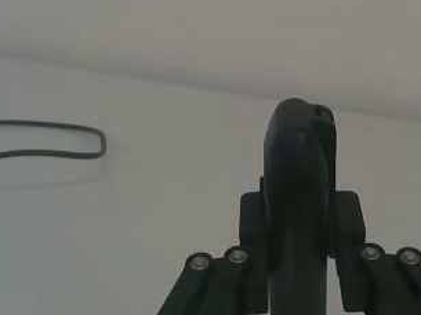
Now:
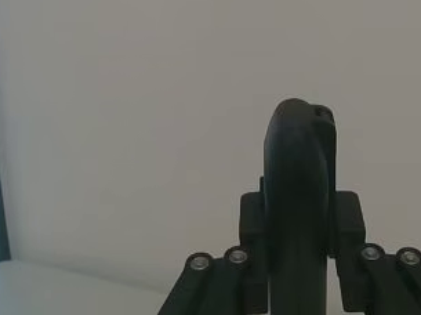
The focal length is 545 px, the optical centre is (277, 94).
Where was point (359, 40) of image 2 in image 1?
out of view
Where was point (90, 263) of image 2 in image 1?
[10, 41]
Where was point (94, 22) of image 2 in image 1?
out of view
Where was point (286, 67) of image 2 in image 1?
out of view
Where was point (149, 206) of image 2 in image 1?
out of view
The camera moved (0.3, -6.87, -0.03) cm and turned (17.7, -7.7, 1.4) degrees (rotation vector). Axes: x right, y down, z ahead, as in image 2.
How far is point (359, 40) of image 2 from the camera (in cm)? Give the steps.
Same point in image 1: out of view, so can't triangulate
Depth ≈ 54.8 cm
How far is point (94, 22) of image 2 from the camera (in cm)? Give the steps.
Same point in image 1: out of view, so can't triangulate
Depth ≈ 67.7 cm
